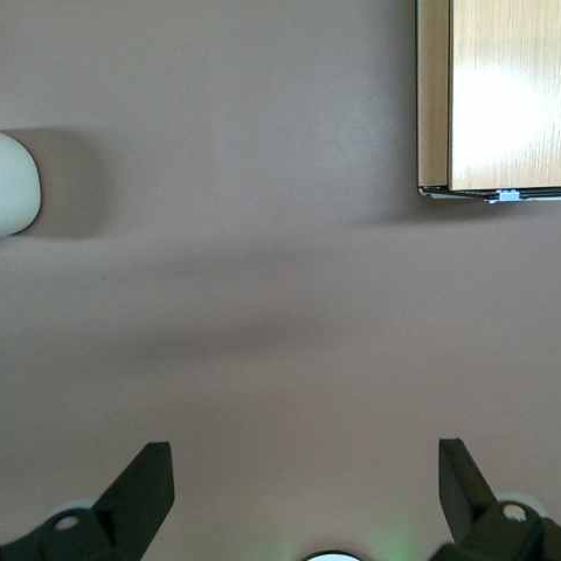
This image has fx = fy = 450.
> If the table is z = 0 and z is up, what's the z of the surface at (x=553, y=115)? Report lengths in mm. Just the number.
150
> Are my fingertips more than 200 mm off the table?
Yes.
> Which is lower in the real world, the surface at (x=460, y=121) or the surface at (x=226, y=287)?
surface at (x=226, y=287)
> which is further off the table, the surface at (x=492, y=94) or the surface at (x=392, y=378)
surface at (x=492, y=94)
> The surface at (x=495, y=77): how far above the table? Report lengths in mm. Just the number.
152
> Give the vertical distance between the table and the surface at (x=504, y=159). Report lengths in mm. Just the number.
151
